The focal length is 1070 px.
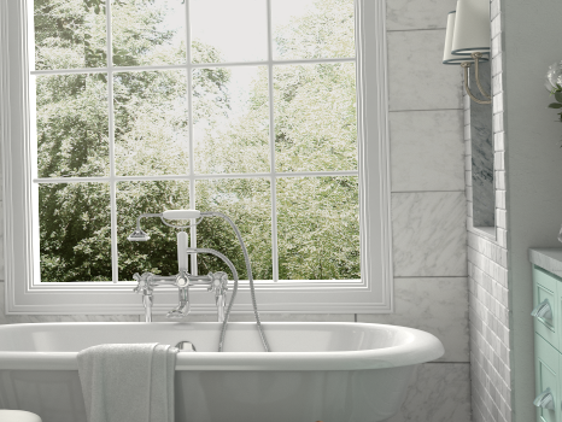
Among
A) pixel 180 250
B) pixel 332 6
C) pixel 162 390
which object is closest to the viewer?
pixel 162 390

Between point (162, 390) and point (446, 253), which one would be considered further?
point (446, 253)

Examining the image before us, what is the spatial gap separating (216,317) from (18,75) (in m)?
1.49

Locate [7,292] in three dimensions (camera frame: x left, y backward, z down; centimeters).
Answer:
(131, -504, 39)

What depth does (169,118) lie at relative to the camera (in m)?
10.1

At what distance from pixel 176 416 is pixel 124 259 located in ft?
20.7

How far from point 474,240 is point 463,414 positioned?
850 mm

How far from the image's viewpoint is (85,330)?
474 cm

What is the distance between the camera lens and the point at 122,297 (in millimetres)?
5010

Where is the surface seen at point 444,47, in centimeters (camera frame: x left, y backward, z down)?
(-73, -488, -74)

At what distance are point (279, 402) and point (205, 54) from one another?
6.52 metres

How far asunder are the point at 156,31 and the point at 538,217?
22.7ft

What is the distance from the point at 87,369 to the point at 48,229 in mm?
6531

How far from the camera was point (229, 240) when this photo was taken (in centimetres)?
1010

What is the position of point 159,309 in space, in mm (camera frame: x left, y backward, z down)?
(569, -4998, 461)

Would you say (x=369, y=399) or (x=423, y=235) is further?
(x=423, y=235)

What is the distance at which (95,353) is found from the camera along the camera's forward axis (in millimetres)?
3878

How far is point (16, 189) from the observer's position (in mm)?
5022

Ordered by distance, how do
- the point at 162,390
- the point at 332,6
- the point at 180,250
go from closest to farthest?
the point at 162,390 < the point at 180,250 < the point at 332,6

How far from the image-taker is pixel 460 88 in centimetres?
488

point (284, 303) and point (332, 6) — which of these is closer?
point (284, 303)

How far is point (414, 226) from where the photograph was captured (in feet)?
16.1

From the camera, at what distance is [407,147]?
193 inches
